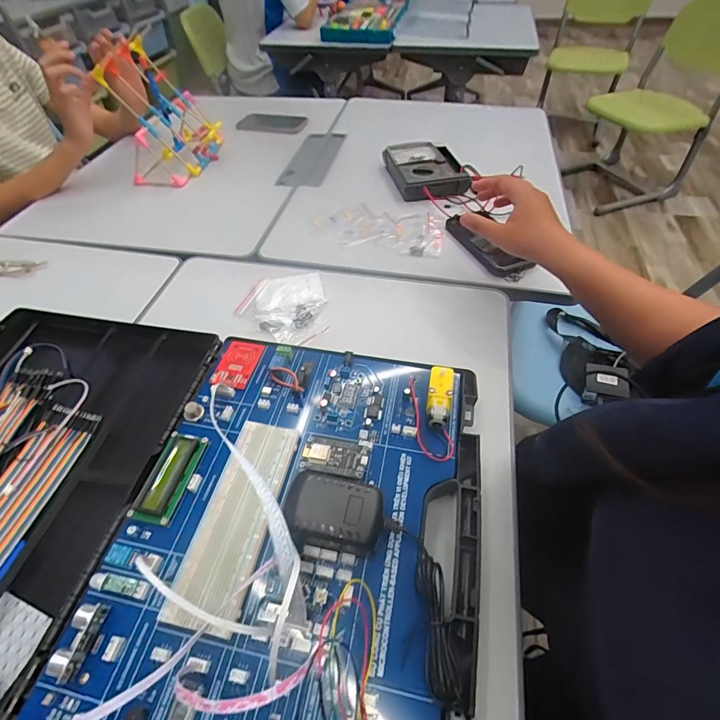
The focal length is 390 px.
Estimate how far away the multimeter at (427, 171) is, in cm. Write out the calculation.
Edges: (389, 174), (470, 175)
Real size ≈ 14.7 cm
Size in the image = √((470 - 389)² + (175 - 174)²) = 81 px
Distance from the camera = focal length · real size / size in the image = 390 · 14.7 / 81 = 70.8 cm
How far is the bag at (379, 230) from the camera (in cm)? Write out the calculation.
Edges: (313, 221), (443, 238)
Real size ≈ 22.0 cm
Size in the image = √((443 - 313)² + (238 - 221)²) = 131 px
Distance from the camera = focal length · real size / size in the image = 390 · 22.0 / 131 = 65.5 cm
